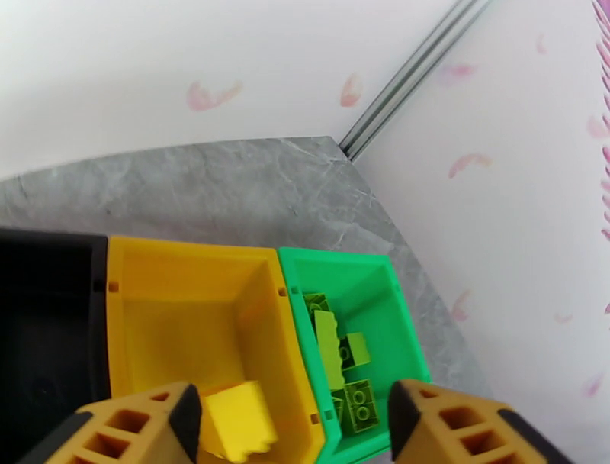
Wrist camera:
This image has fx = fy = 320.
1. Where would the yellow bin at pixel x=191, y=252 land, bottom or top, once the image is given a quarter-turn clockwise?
Top.
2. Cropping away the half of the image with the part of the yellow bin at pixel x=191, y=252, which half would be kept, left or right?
Right.
